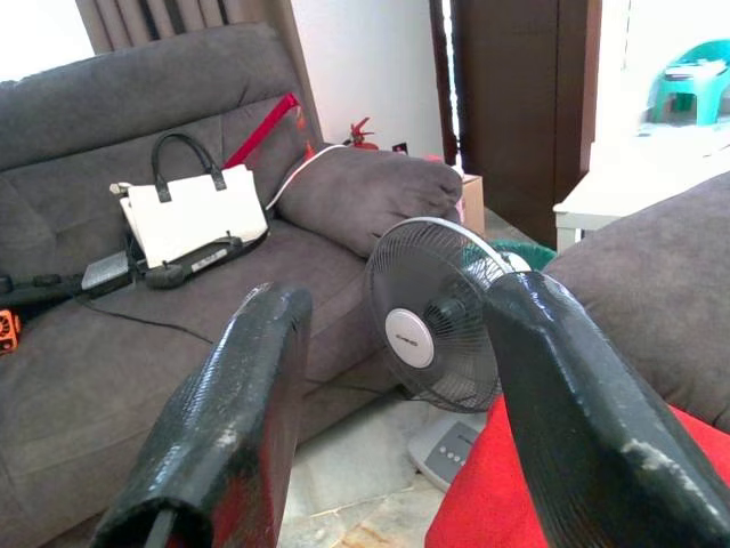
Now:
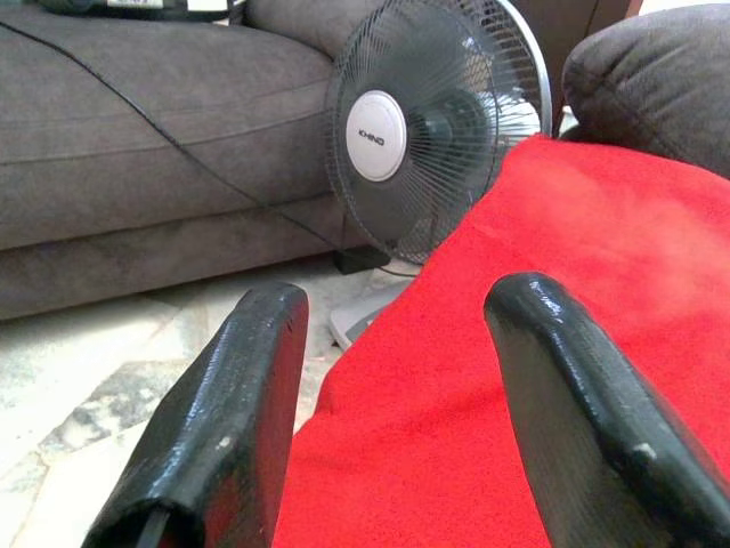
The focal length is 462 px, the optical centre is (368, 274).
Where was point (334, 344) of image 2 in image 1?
[418, 472]
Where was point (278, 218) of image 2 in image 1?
[347, 382]
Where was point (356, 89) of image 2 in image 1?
[386, 304]
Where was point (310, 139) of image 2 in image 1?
[358, 324]
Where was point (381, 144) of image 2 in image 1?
[416, 345]
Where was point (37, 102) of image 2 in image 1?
[173, 373]
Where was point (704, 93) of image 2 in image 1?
[613, 335]
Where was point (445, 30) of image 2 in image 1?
[438, 260]
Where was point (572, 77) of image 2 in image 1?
hidden
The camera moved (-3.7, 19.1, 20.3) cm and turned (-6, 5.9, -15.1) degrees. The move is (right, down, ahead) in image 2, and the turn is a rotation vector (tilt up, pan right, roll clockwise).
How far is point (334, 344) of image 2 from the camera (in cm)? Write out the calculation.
Same point in image 1: (418, 472)
Lens distortion: small
Without the rotation = (418, 472) rotated by (6, -5.9, 15.1) degrees = (325, 417)
Disparity in y = 417 - 344 = 73 px
Pixels from centre = 417 - 274 = 143 px
Depth = (focal length * move down - pixels from centre * move ahead) / disparity = (462 * 19.1 - 143 * 20.3) / 73 = (8824.2 - 2902.9) / 73 = 5921.3 / 73 = 81.1 cm
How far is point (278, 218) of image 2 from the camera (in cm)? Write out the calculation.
Same point in image 1: (347, 382)
Lens distortion: small
Without the rotation = (347, 382) rotated by (6, -5.9, 15.1) degrees = (279, 318)
Disparity in y = 318 - 218 = 100 px
Pixels from centre = 318 - 274 = 44 px
Depth = (focal length * move down - pixels from centre * move ahead) / disparity = (462 * 19.1 - 44 * 20.3) / 100 = (8824.2 - 893.2) / 100 = 7931 / 100 = 79.3 cm
